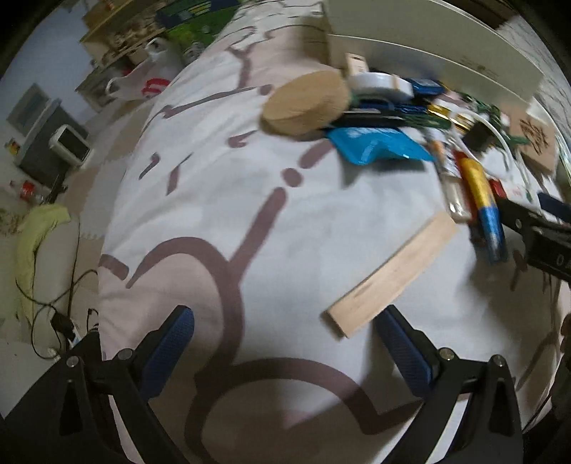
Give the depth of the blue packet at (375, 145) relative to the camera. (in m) Close to 0.118 metres.
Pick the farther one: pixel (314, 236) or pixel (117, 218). I'd go with pixel (117, 218).
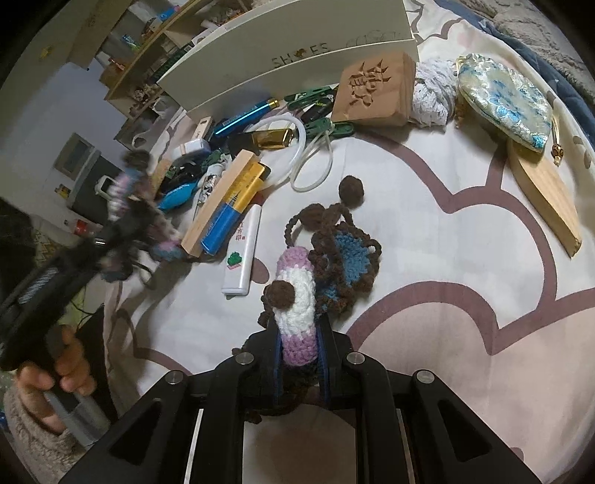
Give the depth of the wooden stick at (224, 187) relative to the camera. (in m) Close to 0.168 metres.
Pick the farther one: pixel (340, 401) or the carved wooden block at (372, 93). I'd go with the carved wooden block at (372, 93).
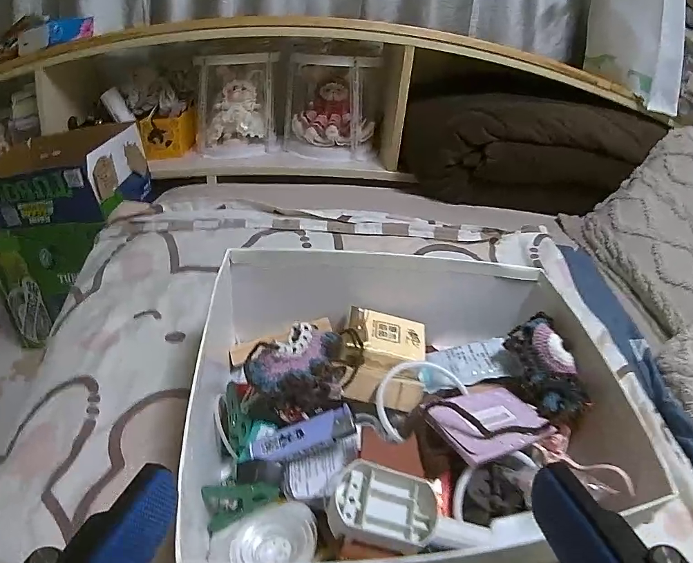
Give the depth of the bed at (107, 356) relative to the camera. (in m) Close to 0.374 metres.
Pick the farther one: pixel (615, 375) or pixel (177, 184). I'd go with pixel (177, 184).
